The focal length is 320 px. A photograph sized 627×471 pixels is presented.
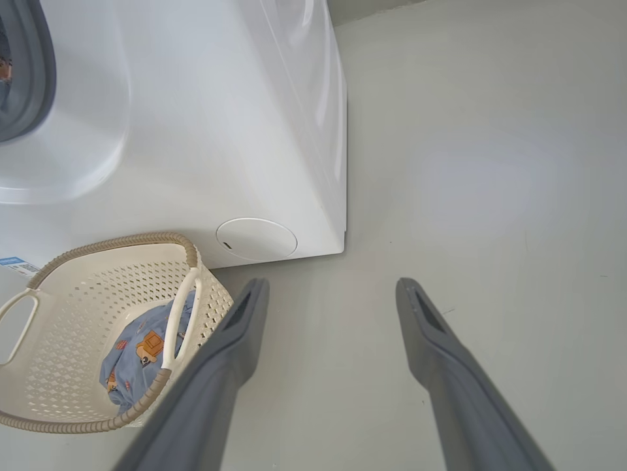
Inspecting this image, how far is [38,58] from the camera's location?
24.3 centimetres

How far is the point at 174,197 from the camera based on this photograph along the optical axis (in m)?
0.348

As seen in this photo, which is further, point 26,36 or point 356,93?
point 356,93

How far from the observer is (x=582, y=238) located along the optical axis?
1.182ft

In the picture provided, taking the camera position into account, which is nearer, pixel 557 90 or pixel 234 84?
pixel 234 84

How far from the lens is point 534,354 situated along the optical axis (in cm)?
31.5

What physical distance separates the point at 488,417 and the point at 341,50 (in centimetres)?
85.8

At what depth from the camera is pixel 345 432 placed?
13.03 inches

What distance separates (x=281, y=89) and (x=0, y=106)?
259 mm

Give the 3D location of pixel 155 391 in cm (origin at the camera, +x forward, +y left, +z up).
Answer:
(27.9, 13.5, -13.4)

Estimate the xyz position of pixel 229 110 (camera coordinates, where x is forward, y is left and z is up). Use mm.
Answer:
(253, 65, 97)

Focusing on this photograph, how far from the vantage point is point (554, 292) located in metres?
0.340

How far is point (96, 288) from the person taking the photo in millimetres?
475

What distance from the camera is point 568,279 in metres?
0.342

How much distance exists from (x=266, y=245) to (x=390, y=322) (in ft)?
0.590

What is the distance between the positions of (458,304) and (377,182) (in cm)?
22.4

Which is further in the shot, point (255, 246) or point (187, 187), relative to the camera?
point (255, 246)
